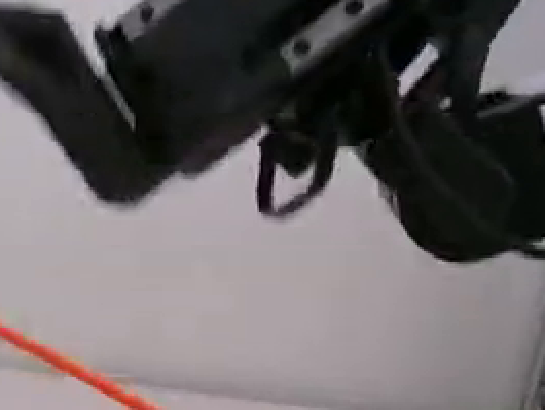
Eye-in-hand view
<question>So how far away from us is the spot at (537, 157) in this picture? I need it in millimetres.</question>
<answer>337</answer>
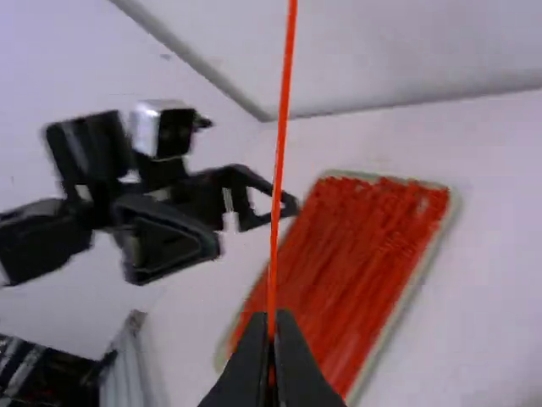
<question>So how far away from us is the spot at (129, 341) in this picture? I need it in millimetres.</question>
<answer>790</answer>
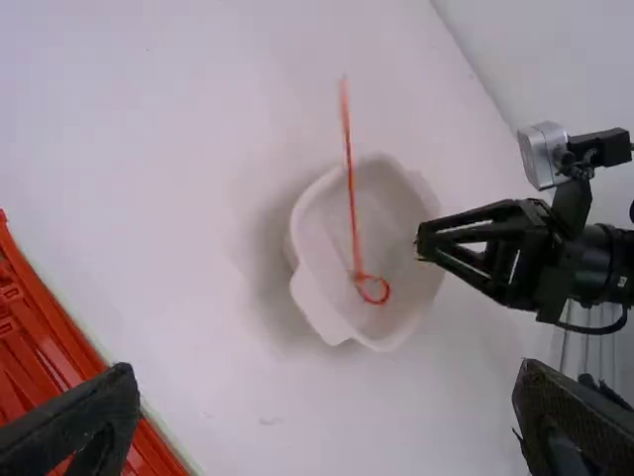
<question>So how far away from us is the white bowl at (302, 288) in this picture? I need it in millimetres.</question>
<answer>266</answer>
